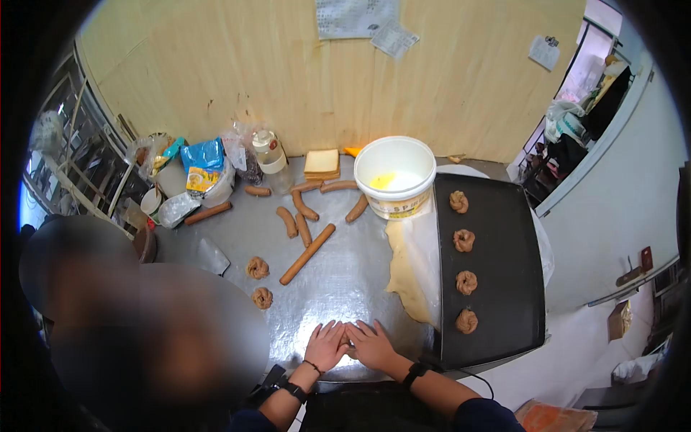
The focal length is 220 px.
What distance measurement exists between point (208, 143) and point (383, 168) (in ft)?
2.29

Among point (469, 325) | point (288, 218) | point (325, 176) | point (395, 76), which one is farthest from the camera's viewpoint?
point (325, 176)

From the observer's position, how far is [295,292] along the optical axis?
0.61 m

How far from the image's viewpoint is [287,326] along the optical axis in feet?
1.84

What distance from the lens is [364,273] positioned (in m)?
0.64

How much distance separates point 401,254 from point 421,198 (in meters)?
0.17

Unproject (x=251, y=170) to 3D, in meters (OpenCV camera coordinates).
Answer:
(-0.402, -0.182, 0.760)

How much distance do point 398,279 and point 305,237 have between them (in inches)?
12.19

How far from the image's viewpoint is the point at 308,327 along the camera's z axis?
56.5 centimetres

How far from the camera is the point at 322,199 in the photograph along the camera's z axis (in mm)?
768

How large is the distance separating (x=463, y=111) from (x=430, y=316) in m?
0.68

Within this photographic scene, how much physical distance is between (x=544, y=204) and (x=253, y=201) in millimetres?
2265

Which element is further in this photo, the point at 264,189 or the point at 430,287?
the point at 264,189

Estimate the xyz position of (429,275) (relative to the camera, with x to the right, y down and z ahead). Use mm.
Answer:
(200, 160, 575)

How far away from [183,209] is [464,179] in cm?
115.7

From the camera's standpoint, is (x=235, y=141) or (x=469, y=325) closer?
(x=469, y=325)

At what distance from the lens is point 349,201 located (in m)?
0.75

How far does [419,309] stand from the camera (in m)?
0.56

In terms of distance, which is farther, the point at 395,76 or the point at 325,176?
the point at 325,176

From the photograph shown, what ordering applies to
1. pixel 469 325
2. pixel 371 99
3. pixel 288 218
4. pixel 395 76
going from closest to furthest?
1. pixel 469 325
2. pixel 395 76
3. pixel 371 99
4. pixel 288 218

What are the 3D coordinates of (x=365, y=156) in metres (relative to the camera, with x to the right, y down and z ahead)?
(0.032, -0.223, 0.787)

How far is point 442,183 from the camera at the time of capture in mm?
702

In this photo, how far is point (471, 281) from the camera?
54.4 cm
